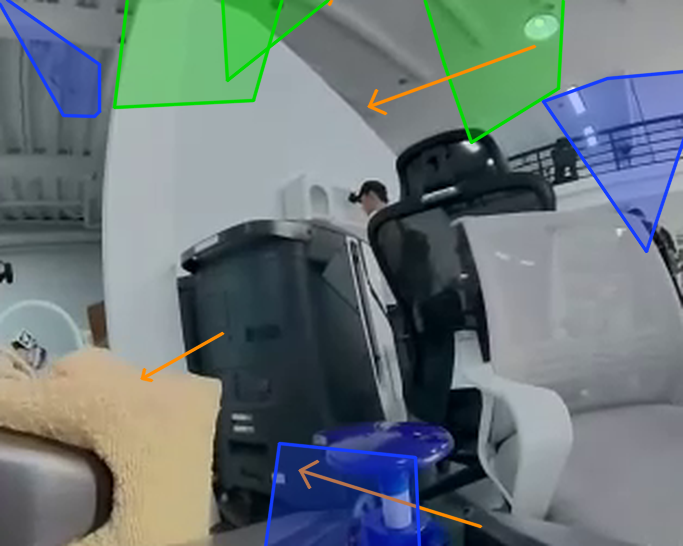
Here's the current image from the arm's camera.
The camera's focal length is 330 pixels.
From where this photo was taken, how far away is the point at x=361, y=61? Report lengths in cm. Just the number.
561
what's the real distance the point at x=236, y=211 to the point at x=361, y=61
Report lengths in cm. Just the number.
478
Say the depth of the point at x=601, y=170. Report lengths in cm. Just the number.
443
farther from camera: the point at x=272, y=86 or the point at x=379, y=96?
point at x=379, y=96
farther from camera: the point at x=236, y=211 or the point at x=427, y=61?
point at x=427, y=61
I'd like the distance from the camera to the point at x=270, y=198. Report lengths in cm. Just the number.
255
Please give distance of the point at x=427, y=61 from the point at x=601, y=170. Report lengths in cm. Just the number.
356
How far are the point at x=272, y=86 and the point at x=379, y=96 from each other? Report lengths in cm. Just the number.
389
